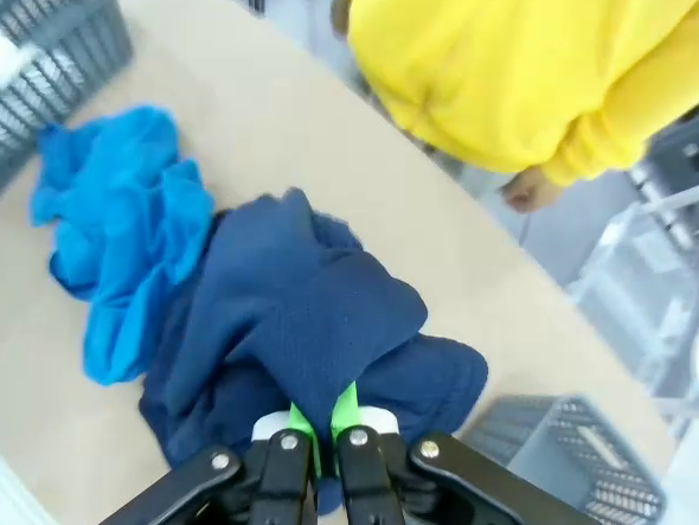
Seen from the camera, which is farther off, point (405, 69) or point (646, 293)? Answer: point (646, 293)
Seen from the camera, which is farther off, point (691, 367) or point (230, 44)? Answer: point (691, 367)
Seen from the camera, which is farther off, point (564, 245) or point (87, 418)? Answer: point (564, 245)
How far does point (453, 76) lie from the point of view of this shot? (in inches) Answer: 18.5
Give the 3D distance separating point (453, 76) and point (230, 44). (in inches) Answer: 10.6
